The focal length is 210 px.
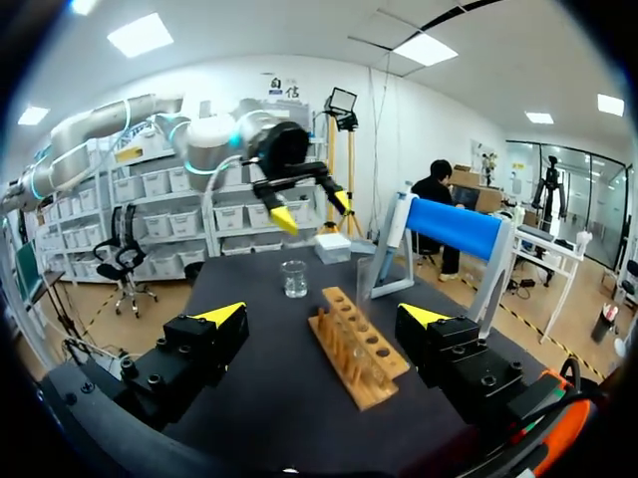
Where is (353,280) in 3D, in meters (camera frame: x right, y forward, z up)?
(0.091, 0.617, -0.144)

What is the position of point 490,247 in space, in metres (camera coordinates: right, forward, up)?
(0.253, 0.242, -0.023)

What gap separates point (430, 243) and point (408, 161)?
1.738 m

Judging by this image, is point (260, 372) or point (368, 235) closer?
point (260, 372)

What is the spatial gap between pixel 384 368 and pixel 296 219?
186.7 centimetres

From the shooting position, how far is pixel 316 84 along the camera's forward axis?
215.5 cm

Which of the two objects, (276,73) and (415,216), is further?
(276,73)

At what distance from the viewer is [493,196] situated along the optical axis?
8.454 feet

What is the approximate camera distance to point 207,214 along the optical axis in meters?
1.747

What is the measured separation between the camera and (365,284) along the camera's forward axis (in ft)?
0.902

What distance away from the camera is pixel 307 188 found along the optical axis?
238.0 cm

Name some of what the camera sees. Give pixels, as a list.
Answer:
- rack (354, 358)

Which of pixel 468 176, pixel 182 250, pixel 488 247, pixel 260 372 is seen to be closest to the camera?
pixel 488 247

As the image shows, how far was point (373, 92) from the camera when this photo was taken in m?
2.394

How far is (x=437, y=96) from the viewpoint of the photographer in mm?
2697

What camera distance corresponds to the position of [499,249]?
0.729 feet

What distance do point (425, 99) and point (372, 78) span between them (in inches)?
40.94

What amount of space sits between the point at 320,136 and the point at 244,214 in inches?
50.51
